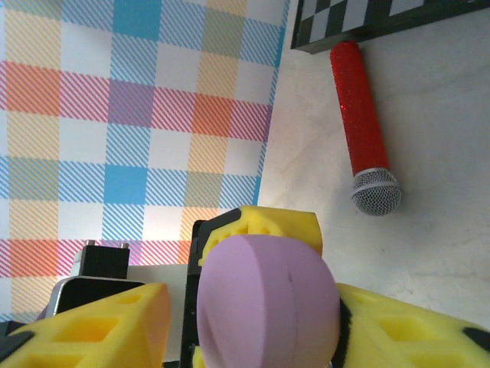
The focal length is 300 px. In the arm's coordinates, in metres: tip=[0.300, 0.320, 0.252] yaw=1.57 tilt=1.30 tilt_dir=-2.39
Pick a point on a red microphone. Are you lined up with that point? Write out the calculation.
Red microphone: pixel (360, 115)
Spot straight below the gripper: (246, 298)
Offset right in the image: about -0.144 m (measured parallel to the ground, though from here the point appears right of the landing spot)
Offset up in the image: about 0.192 m
Image right, in the arm's axes = (cos(yaw), sin(yaw)) = (cos(1.57), sin(1.57)) = (0.001, 1.000)
Image up, in the arm's axes = (-sin(yaw), cos(yaw)) = (-1.000, 0.001)
Move = offset right * image right + offset up * image up = -0.144 * (0.001, 1.000) + 0.192 * (-1.000, 0.001) = (-0.192, -0.144) m
New position = tip + move = (0.300, 0.320) + (-0.192, -0.144) = (0.108, 0.176) m
Distance to move = sqrt((-0.192)^2 + (-0.144)^2) = 0.240 m
Lined up (within 0.02 m)? 0.240 >= 0.02, so no
